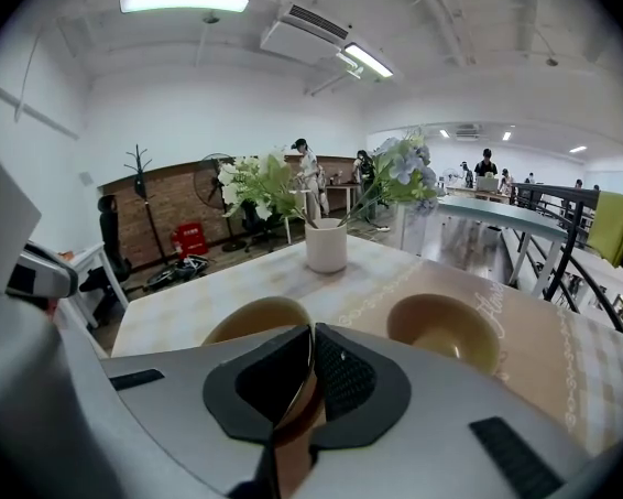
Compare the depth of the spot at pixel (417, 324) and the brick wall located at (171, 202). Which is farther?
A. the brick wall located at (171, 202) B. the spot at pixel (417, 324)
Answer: A
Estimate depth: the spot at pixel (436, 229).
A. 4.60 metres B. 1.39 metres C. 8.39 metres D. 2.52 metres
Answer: D
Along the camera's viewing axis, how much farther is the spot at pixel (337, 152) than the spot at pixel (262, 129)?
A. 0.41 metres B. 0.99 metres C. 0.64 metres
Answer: B
